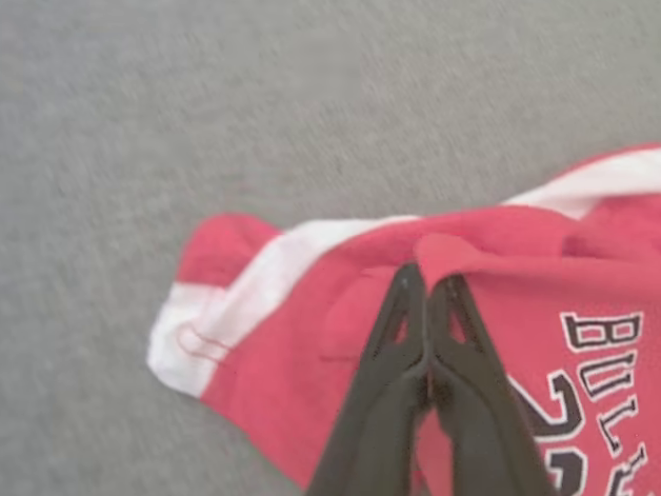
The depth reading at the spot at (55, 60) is 18 cm.
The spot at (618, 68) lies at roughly 25 cm from the camera.
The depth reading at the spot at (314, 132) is 19 cm.
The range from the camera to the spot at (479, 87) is 22 cm.
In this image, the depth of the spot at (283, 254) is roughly 16 cm.
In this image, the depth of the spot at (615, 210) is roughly 21 cm.
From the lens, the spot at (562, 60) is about 24 cm away.
